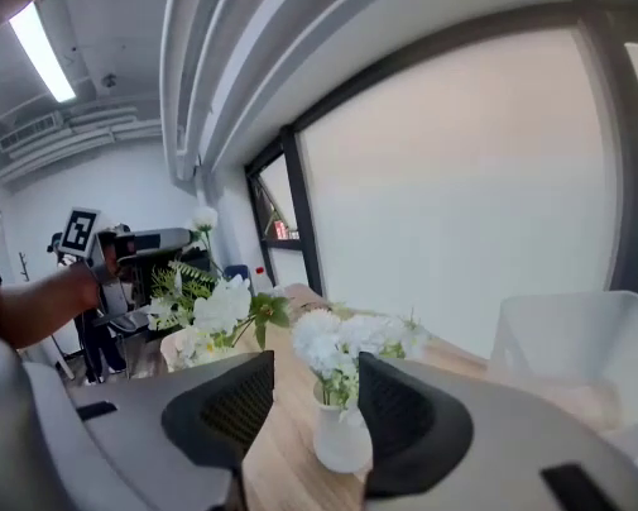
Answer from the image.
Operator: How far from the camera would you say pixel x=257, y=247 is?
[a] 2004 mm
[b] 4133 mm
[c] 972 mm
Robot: a
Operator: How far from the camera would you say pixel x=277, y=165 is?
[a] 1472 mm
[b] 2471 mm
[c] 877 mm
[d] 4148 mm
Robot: a
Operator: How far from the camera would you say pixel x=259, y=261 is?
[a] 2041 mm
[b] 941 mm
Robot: a
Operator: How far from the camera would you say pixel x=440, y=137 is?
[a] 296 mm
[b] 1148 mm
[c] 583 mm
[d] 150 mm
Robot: c
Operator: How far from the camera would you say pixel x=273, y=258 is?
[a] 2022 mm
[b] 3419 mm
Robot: a
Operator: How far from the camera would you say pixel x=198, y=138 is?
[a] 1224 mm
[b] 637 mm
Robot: a
